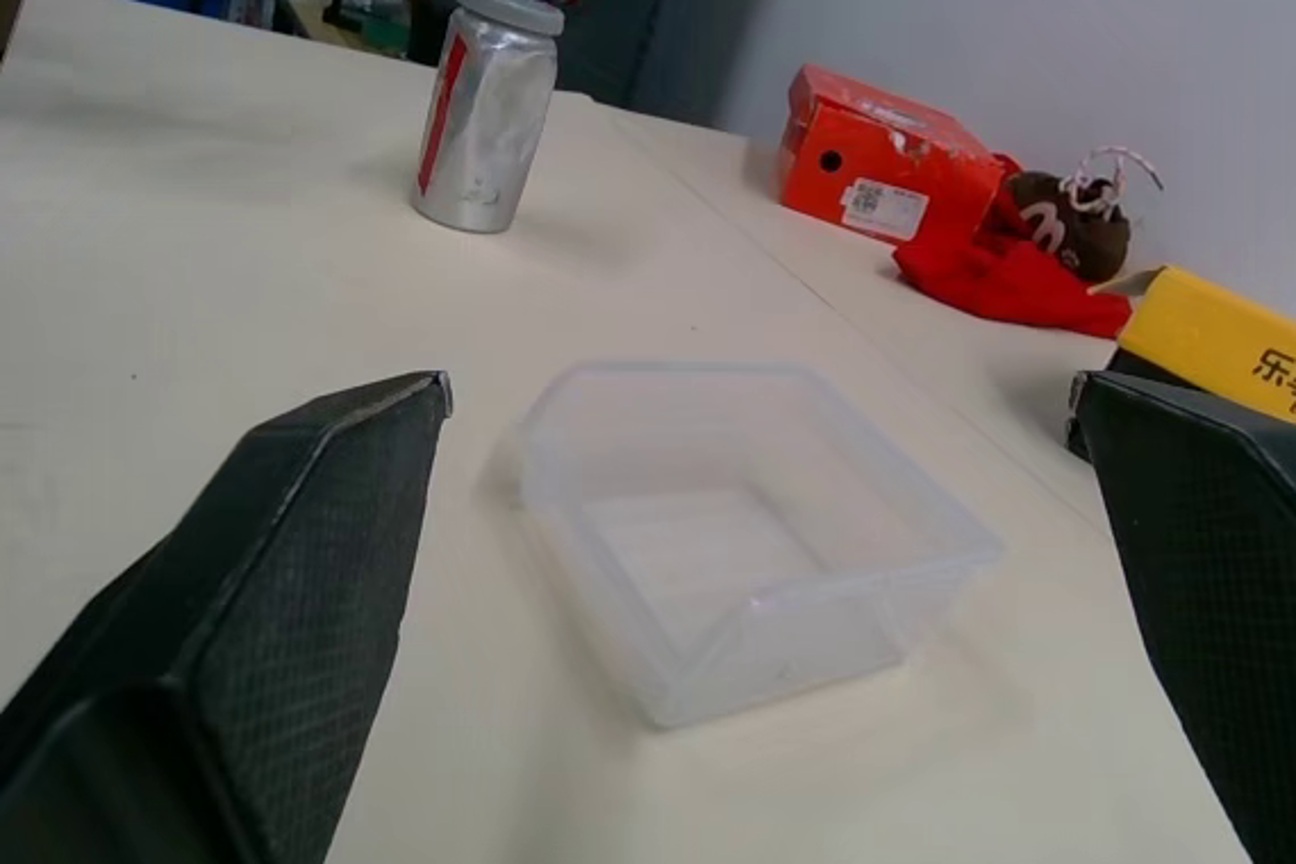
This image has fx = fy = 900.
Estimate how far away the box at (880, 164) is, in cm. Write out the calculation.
True size ≈ 16.9 cm
Edges: (788, 131), (989, 204)
Size in pixels = √((989 - 788)² + (204 - 131)²) = 214 px
Distance = focal length · true size / size in pixels = 900 · 16.9 / 214 = 71.1 cm
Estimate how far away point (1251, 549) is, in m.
0.071
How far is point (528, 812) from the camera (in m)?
0.184
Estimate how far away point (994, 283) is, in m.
0.654
